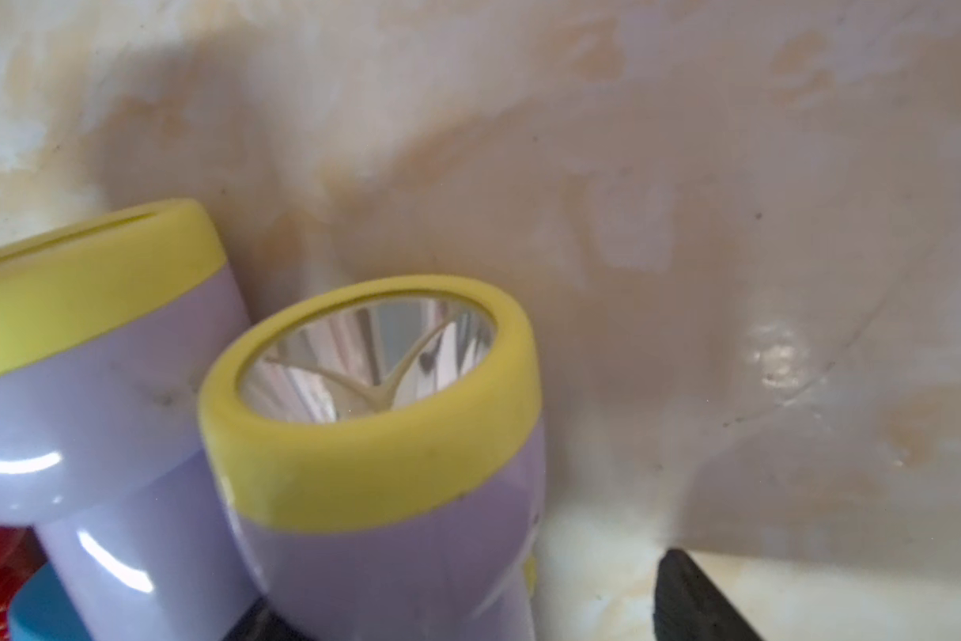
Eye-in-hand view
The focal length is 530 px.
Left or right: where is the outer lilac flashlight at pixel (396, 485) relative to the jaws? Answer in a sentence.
Relative to the gripper, the outer lilac flashlight is on the left.
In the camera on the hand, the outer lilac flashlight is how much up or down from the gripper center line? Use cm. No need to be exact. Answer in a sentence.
Aligning the fingers with the outer lilac flashlight, as seen in the wrist camera, takes a vertical move of 4 centimetres up.
